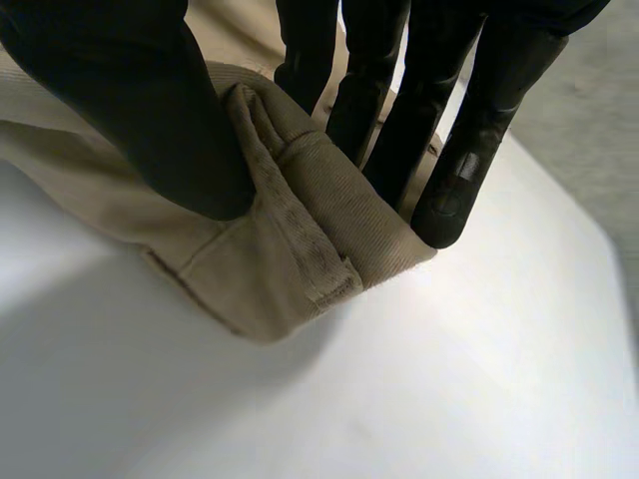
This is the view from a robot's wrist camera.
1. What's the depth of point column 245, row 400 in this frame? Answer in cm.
22.0
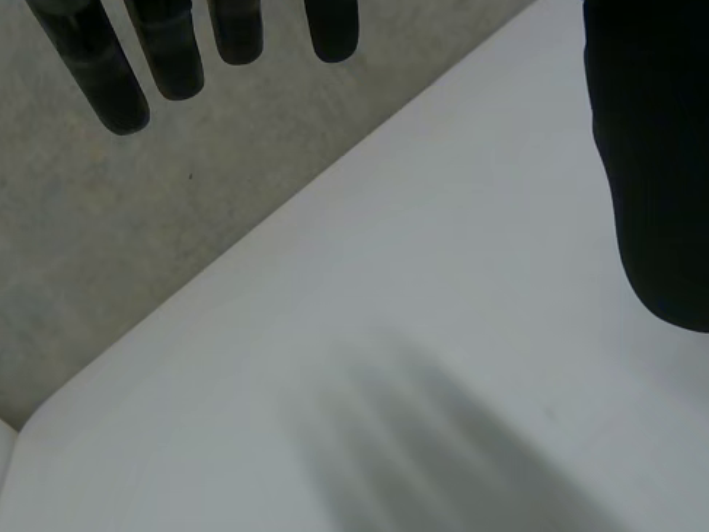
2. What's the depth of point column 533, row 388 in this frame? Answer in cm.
32.2
